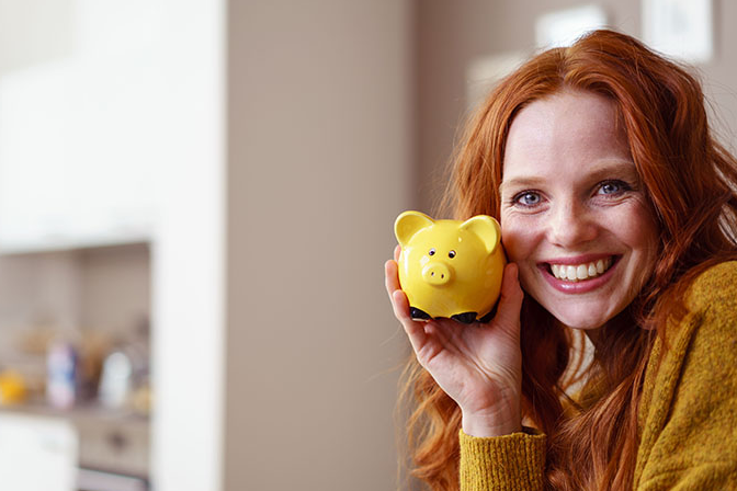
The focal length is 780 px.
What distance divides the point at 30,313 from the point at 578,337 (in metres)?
3.34

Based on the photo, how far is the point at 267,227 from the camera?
8.46 feet

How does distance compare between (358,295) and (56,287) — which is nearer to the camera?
(358,295)

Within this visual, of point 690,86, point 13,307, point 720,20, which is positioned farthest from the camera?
point 13,307

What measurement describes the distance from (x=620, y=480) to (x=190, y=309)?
188 cm

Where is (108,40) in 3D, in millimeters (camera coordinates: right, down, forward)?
(-1217, -961, 3652)

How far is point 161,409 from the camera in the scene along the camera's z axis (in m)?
2.61

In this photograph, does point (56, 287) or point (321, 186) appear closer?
point (321, 186)

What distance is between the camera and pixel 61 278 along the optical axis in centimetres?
397

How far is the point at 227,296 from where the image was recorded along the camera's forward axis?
2438mm

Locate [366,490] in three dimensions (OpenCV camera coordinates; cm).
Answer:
(-1, 91, 291)

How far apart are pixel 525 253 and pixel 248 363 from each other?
1643mm

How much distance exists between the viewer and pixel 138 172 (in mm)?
3088

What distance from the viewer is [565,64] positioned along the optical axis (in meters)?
0.99

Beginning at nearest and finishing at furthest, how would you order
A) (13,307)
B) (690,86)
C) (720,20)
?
(690,86) < (720,20) < (13,307)

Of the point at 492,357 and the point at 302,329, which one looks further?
the point at 302,329

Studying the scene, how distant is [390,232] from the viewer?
3.02 metres

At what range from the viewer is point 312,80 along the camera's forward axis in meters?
2.77

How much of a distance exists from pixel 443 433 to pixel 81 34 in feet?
10.9

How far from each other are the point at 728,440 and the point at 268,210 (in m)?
1.97

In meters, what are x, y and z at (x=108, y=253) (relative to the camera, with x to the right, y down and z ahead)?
(-1.31, 0.04, 3.92)

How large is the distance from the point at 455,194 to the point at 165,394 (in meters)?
1.72

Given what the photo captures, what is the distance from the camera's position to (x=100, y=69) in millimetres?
3241
